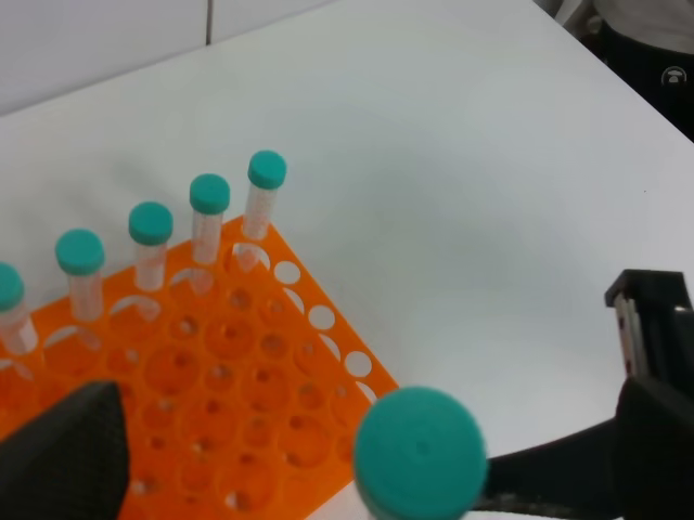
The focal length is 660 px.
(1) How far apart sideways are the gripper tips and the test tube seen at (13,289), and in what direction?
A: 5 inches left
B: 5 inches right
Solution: A: 5 inches left
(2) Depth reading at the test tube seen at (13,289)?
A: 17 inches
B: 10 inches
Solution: B: 10 inches
